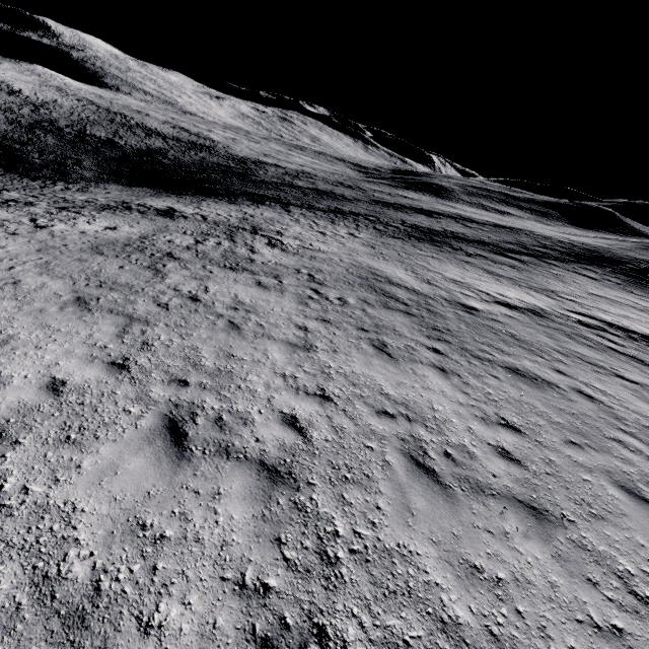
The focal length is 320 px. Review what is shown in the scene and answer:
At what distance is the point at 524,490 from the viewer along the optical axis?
5.48 metres

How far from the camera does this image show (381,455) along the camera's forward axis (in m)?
5.57

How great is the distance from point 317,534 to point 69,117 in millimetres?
102890

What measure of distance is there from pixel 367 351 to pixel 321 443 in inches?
156

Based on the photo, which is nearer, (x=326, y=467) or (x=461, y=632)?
(x=461, y=632)

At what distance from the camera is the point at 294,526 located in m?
4.17

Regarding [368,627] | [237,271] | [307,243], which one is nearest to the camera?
[368,627]

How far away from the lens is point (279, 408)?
6207 mm

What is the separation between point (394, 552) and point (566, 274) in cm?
3056

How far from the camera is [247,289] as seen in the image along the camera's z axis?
12.0 meters

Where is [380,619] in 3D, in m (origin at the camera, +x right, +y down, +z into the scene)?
(0.60, 3.12, 3.44)

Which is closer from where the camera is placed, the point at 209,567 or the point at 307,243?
the point at 209,567

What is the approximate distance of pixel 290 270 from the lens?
612 inches

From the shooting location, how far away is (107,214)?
22.3 metres

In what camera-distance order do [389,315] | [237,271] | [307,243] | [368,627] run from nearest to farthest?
[368,627] → [389,315] → [237,271] → [307,243]

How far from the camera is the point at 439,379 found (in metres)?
8.39

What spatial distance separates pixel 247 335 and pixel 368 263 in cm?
1290

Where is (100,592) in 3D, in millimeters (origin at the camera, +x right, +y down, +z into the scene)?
(-2202, 2641, 3195)

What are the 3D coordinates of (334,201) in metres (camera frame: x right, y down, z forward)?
(1.45, -18.53, 48.81)

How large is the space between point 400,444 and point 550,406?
4921mm

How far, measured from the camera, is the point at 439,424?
6672 mm

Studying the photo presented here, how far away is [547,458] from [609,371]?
7.52 meters

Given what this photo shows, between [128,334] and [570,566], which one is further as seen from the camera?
[128,334]
